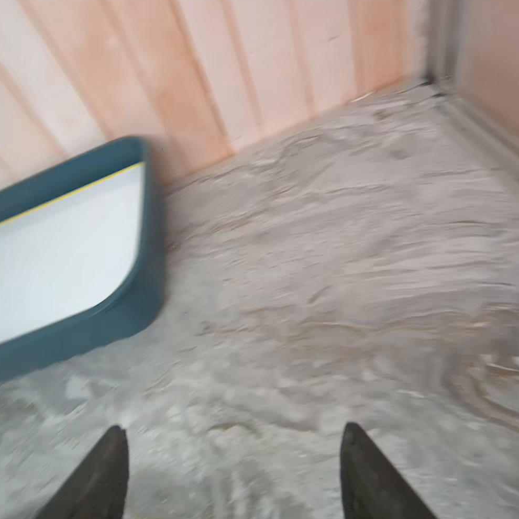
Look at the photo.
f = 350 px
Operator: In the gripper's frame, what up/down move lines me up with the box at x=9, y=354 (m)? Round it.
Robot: Shift 0.13 m down.
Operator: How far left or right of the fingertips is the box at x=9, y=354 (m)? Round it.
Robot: It's 0.20 m left.
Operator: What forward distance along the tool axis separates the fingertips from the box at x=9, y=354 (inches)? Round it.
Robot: It's 7 in.
